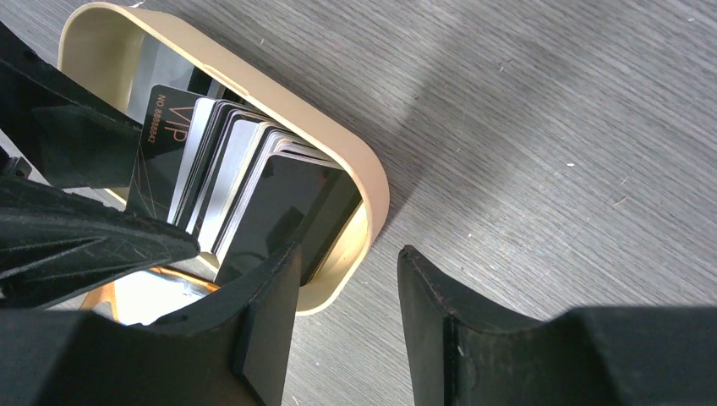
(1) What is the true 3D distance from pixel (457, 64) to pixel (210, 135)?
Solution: 11.6 centimeters
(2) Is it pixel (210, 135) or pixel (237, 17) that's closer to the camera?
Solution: Pixel (210, 135)
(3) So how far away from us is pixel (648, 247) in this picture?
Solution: 16.5 centimeters
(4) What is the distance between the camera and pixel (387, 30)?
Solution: 17.0 centimeters
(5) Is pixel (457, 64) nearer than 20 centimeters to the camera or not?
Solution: Yes
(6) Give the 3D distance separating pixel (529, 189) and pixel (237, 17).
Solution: 17.3 centimeters
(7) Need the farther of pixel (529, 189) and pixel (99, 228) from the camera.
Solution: Pixel (529, 189)
